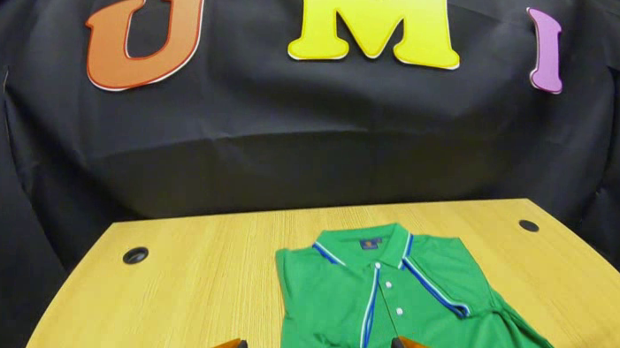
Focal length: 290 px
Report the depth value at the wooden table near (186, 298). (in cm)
31.7
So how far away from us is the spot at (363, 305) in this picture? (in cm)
29.5
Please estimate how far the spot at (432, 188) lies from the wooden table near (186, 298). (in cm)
55.2
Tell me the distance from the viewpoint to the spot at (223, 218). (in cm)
54.6
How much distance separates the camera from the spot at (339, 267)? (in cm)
37.3
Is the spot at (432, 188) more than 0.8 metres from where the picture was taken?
no
